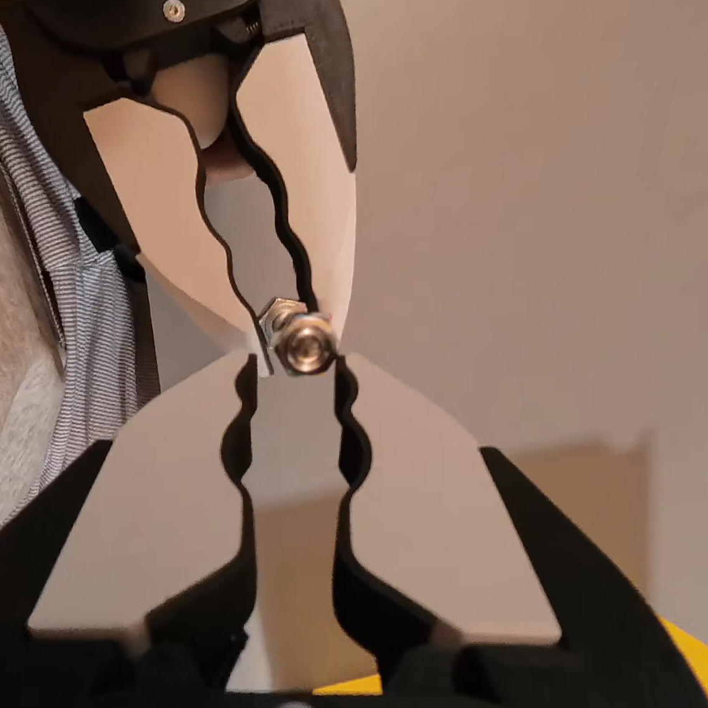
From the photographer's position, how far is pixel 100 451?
0.087m

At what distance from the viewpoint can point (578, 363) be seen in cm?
35.5

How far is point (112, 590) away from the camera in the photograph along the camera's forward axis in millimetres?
63

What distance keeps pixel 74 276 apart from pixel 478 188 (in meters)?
0.262

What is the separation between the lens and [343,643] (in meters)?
0.340

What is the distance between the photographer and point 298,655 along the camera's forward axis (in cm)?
33.2

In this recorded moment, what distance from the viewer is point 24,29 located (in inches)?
5.24

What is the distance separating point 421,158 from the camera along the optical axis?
0.309m

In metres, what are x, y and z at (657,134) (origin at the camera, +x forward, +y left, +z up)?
(0.344, -0.184, 0.133)

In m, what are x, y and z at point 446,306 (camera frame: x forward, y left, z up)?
(0.325, -0.056, 0.028)

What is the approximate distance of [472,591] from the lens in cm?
6.9

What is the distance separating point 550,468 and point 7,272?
352 mm

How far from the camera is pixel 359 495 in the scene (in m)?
0.084

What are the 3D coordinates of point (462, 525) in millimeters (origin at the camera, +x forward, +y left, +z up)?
(80, -17, -27)
